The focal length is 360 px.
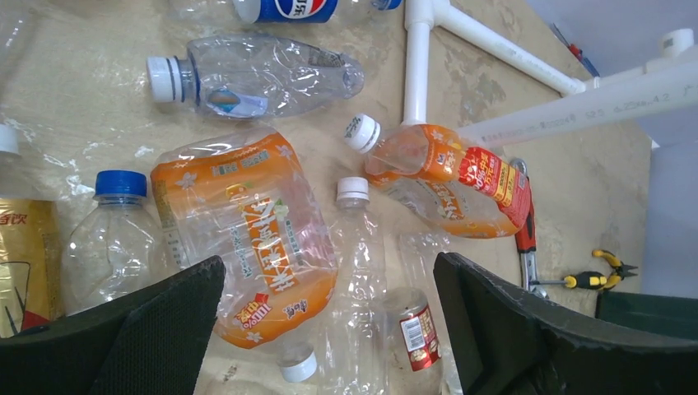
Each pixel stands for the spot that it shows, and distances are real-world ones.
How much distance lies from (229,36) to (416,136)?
0.567 ft

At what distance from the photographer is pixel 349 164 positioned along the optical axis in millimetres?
372

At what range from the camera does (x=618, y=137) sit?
713mm

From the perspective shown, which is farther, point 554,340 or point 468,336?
point 468,336

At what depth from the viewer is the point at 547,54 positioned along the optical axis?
0.597 m

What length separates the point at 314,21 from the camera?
1.087 ft

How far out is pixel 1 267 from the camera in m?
0.183

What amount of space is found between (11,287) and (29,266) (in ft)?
0.042

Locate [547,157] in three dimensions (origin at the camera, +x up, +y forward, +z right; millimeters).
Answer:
(67, 569, 313)

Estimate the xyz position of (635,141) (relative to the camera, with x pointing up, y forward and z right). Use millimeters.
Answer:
(124, 754, 604)

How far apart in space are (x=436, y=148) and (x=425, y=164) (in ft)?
0.057

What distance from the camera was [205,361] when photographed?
0.288 metres

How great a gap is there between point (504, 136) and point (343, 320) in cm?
20.1

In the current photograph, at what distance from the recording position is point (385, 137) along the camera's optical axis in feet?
1.085

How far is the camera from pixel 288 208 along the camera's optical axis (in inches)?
10.37

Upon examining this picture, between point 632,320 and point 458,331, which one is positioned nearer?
point 458,331

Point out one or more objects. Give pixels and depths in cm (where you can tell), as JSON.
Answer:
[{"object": "crushed orange bottle", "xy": [247, 230], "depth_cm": 24.9}, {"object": "clear bottle", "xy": [362, 247]}]

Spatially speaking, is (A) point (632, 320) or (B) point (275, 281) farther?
(A) point (632, 320)
